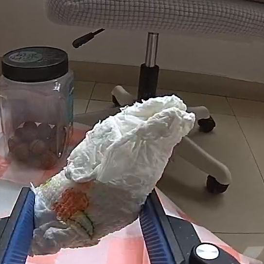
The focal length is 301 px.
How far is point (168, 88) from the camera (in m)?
1.296
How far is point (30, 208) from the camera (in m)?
0.106
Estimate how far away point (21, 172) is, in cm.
43.2
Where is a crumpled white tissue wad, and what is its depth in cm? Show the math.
Position in the image: (114, 174)
Edges: (75, 147), (139, 211)
Span in the image = sqrt((139 - 75)^2 + (211 - 147)^2) = 91 px
Actual span ≈ 3.4 cm
Depth = focal length * actual span / span in the image = 301 * 3.4 / 91 = 11.2 cm
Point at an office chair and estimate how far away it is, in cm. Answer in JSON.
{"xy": [162, 8], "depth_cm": 41.6}
